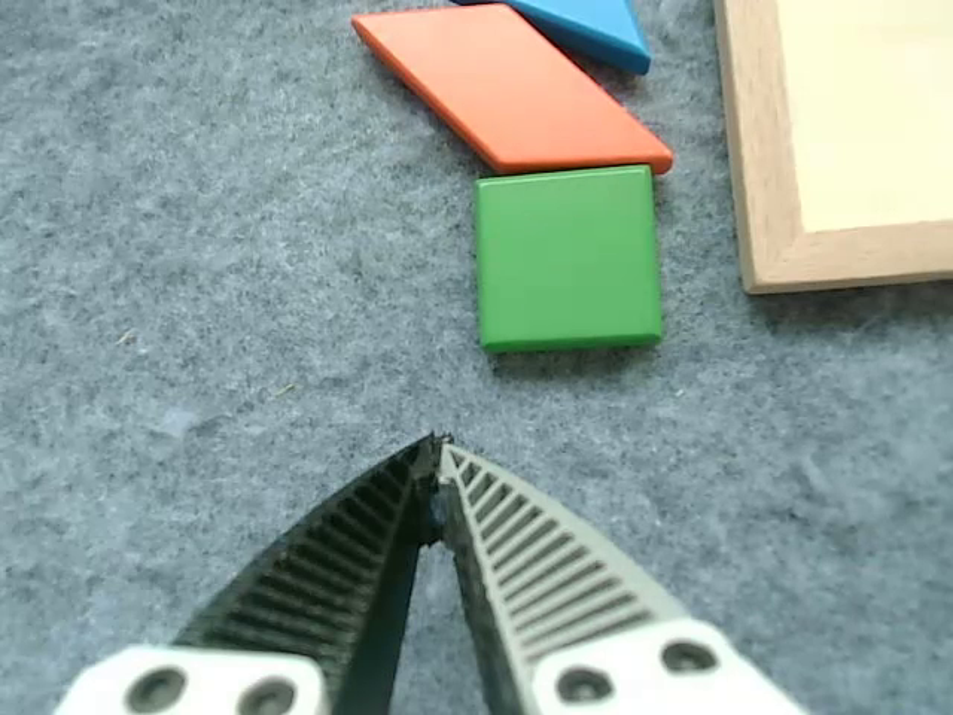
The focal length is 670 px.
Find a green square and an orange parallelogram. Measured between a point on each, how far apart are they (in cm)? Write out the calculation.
Green square: at (569, 256), depth: about 13.0 cm
Orange parallelogram: at (507, 87), depth: about 13.7 cm
Gap in the image plane: about 3.7 cm
Depth gap = 13.7 - 13.0 = 0.7 cm
Straight-line distance = sqrt(gap in the image plane^2 + depth gap^2) = sqrt(3.7^2 + 0.7^2) = 3.8 cm
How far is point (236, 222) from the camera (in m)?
0.15
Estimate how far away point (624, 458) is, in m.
0.13
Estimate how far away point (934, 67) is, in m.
0.13
